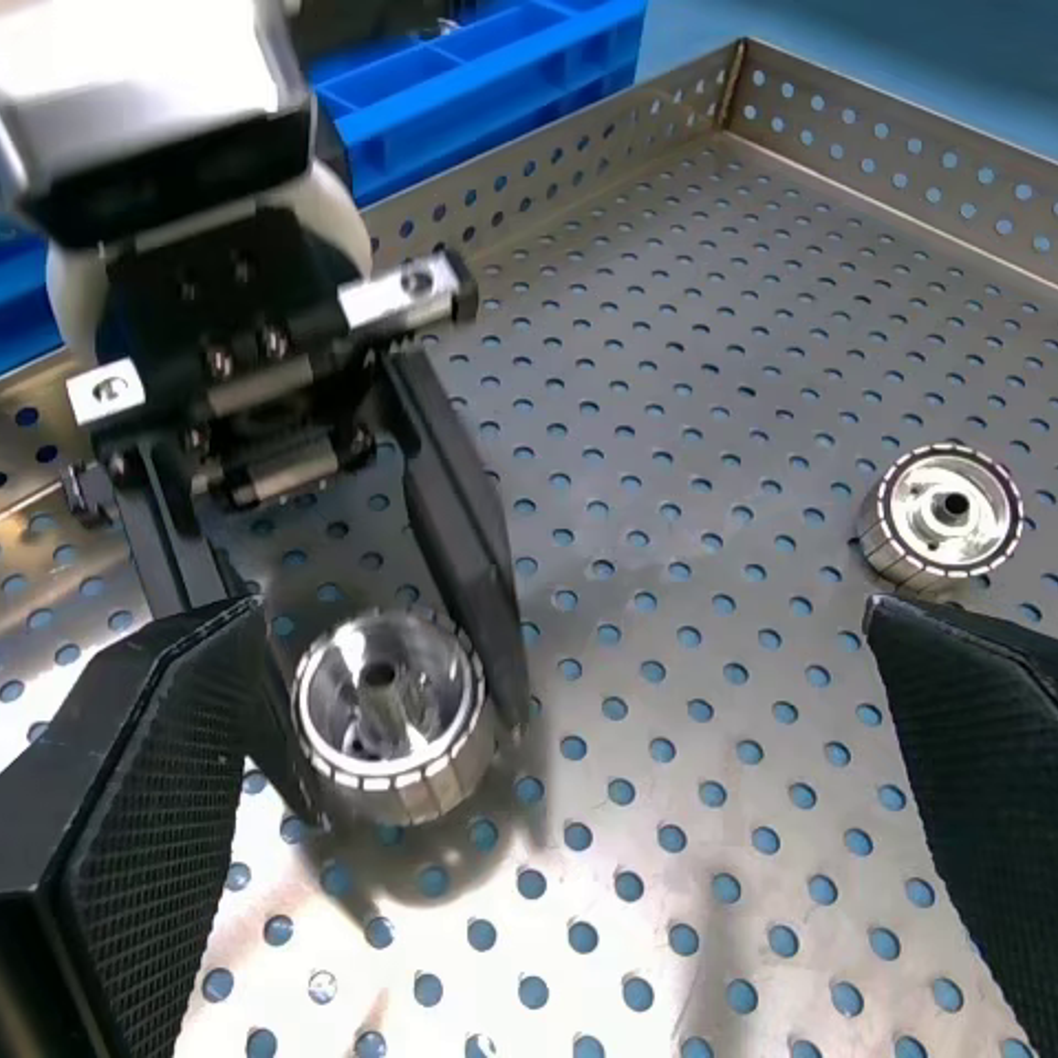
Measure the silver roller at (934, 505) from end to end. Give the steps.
Physical span ≈ 3.6 cm
Opposite edges: (914, 449), (961, 578)
Apparent span = √((961 - 914)² + (578 - 449)²) = 137 px
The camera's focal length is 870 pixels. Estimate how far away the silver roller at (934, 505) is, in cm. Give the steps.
Distance = focal length · physical span / apparent span = 870 · 3.6 / 137 = 22.9 cm
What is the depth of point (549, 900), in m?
0.183
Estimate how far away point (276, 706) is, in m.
0.158
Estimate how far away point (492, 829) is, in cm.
19.3
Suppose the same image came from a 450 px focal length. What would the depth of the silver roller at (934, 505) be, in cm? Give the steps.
Distance = focal length · physical span / apparent span = 450 · 3.6 / 137 = 11.8 cm
